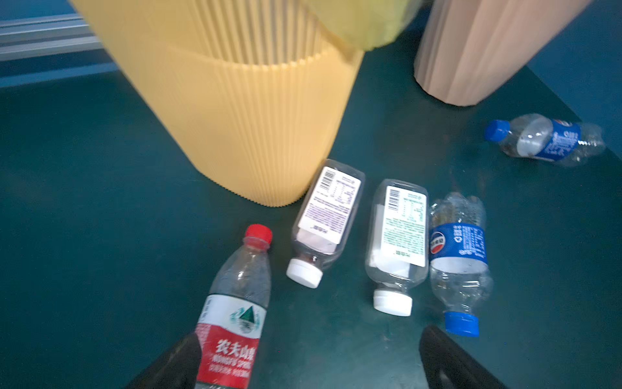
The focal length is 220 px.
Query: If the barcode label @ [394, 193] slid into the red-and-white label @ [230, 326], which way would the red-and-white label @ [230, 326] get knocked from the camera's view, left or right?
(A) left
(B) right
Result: (A)
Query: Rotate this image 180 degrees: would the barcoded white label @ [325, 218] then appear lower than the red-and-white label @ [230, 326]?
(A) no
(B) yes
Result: (B)
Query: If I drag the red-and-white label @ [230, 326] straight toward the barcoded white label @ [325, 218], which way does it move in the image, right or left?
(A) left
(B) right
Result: (B)
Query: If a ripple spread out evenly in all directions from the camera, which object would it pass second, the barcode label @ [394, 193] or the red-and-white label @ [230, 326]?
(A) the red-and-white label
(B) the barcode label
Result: (B)
